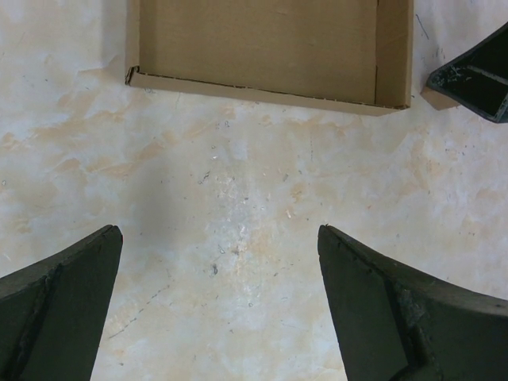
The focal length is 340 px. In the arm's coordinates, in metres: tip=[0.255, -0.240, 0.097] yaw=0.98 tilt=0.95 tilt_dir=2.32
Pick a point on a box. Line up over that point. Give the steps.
Box: pixel (309, 53)
Where the gripper would land: (179, 225)
Error right in the image ≈ 0.098 m
Error up in the image ≈ 0.129 m
Image right, in the arm's axes = (cos(yaw), sin(yaw)) = (cos(0.98), sin(0.98)) = (0.557, 0.830)
Image up, in the arm's axes = (-sin(yaw), cos(yaw)) = (-0.830, 0.557)
Move = error right × image right + error up × image up = 0.098 × (0.557, 0.830) + 0.129 × (-0.830, 0.557) = (-0.052, 0.153) m
New position = tip + move = (0.255, -0.240) + (-0.052, 0.153) = (0.203, -0.087) m
Length of the move = √((-0.052)² + 0.153²) = 0.162 m
Lined up to begin with (within 0.02 m)? 0.162 ≥ 0.02, so no
